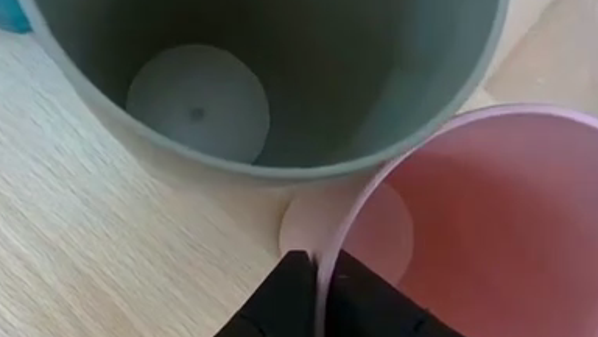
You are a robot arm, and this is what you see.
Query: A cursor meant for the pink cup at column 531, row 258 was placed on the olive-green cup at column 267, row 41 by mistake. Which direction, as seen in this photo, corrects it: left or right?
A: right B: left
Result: A: right
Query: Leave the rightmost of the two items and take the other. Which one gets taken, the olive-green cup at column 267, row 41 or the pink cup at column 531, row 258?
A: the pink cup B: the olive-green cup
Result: B: the olive-green cup
